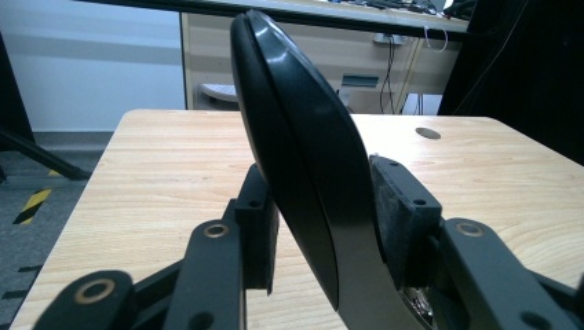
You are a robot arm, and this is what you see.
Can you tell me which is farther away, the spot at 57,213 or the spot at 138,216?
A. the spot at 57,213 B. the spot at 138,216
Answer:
A
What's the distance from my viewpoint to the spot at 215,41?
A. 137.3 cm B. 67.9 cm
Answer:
A
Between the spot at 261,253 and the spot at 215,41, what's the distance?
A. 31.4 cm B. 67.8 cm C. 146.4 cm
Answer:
C
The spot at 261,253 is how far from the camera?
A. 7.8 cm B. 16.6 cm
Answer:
A
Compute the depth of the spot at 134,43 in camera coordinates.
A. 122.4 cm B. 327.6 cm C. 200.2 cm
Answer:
A
